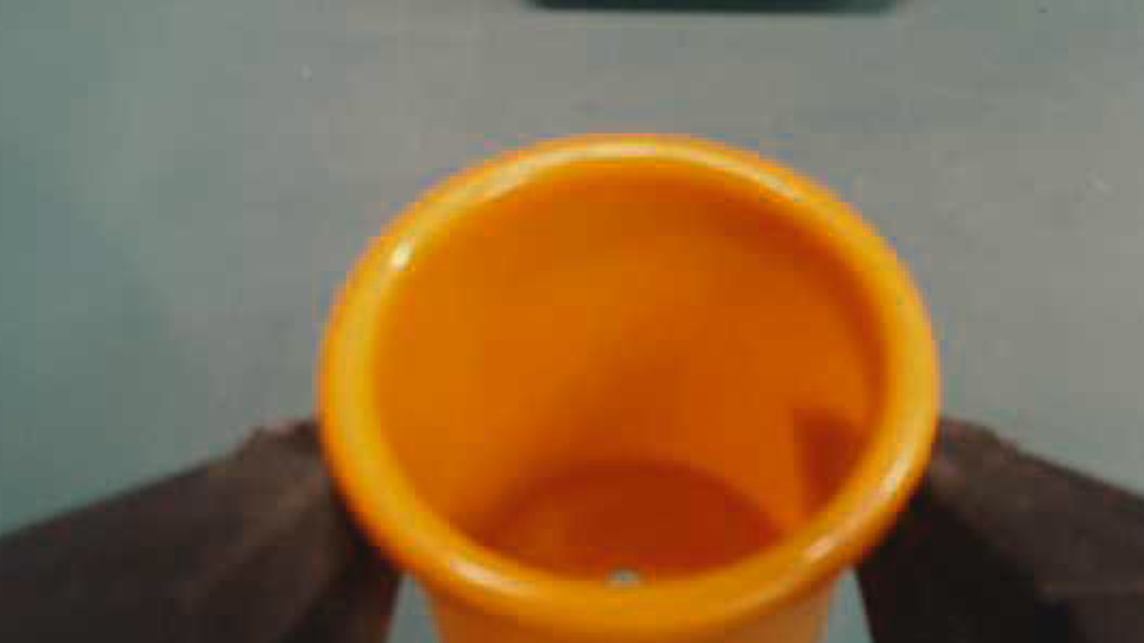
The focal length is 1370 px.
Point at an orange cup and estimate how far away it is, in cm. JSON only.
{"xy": [628, 368], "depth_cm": 15.8}
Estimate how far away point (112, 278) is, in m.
0.256
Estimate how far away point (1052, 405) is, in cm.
23.9
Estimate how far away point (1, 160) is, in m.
0.270
